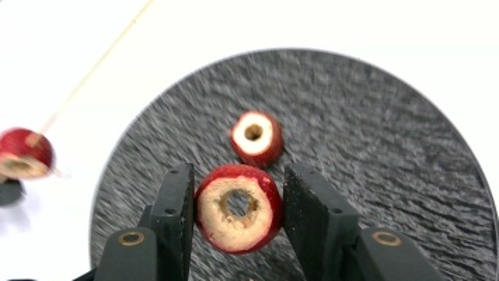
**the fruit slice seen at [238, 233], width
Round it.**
2 cm.

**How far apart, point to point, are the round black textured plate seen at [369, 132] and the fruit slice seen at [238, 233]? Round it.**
12 cm.

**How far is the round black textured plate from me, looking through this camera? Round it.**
17 cm.

